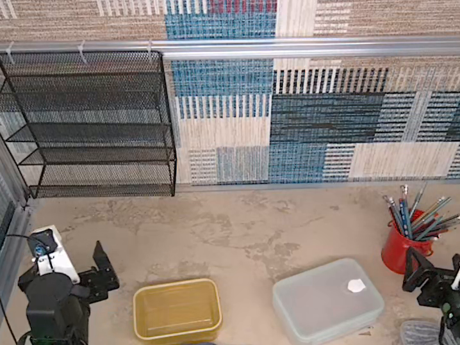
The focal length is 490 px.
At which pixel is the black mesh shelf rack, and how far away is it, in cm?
(68, 123), 111.3 cm
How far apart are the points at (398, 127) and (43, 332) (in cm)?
91.1
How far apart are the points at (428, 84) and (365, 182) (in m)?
0.30
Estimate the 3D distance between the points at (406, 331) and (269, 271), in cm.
30.7
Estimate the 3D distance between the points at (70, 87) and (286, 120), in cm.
48.3
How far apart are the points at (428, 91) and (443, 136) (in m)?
0.15
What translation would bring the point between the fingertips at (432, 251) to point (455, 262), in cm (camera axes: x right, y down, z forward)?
4.5, 2.0, 0.6
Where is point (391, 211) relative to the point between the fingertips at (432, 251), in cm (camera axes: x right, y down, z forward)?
-3.0, -7.7, 12.9
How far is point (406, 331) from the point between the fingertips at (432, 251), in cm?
17.2
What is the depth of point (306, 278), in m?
0.97
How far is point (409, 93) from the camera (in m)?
1.08
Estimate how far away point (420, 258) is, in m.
0.79
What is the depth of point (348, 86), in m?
1.06
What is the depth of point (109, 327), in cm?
100.3
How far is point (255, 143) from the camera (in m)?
1.18
